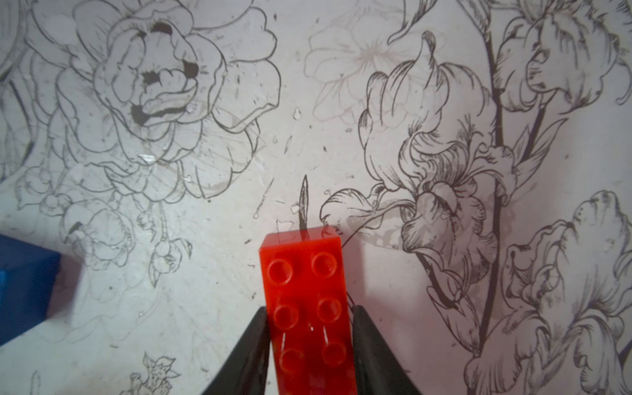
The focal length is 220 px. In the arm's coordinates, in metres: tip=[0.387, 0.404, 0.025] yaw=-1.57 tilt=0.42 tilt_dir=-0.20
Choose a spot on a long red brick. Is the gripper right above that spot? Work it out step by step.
Long red brick: pixel (304, 290)
Spot straight below the gripper: (312, 319)
Gap right in the picture ≈ -0.005 m
Gap up in the picture ≈ 0.017 m
Picture right, in the arm's axes = (cos(yaw), sin(yaw)) = (cos(-1.57), sin(-1.57)) = (0.001, -1.000)
Picture up, in the arm's axes = (-sin(yaw), cos(yaw)) = (1.000, 0.001)
Move = gap right * picture right + gap up * picture up = -0.005 * (0.001, -1.000) + 0.017 * (1.000, 0.001) = (0.017, 0.005) m
New position = tip + move = (0.387, 0.404) + (0.017, 0.005) = (0.404, 0.409) m
Length of the move = sqrt(0.017^2 + 0.005^2) = 0.018 m
Lined up (within 0.02 m)? 0.018 < 0.02, so yes
